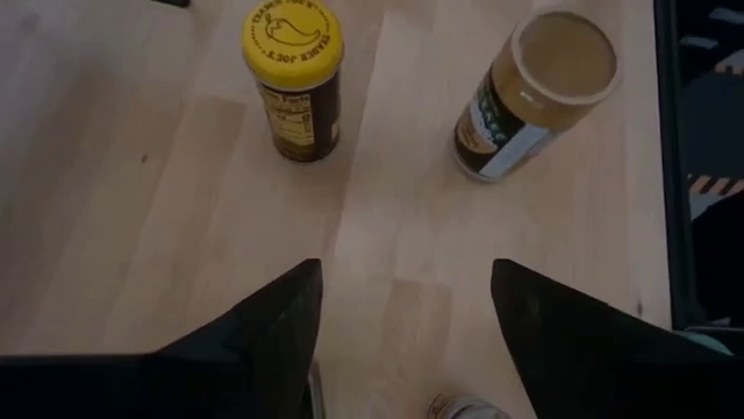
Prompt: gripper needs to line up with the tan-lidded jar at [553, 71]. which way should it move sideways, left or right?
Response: right

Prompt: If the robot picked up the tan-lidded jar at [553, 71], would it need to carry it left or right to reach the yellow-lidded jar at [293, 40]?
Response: left

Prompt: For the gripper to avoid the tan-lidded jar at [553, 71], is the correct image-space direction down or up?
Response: down

